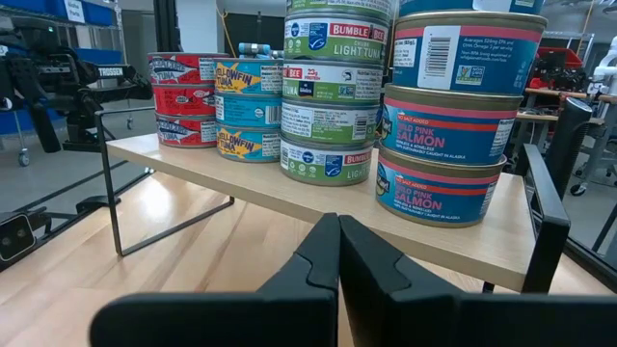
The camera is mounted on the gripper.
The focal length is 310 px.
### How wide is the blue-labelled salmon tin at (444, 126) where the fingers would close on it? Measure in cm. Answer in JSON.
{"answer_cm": 4.0}

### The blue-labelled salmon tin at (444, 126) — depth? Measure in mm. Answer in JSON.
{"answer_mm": 180}

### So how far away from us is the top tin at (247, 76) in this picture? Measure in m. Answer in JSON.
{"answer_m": 0.275}

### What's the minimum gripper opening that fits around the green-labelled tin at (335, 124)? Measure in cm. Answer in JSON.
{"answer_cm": 2.9}

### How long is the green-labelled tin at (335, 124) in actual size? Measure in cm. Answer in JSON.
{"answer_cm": 7.7}

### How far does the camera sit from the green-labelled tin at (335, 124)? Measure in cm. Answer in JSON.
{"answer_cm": 23.9}

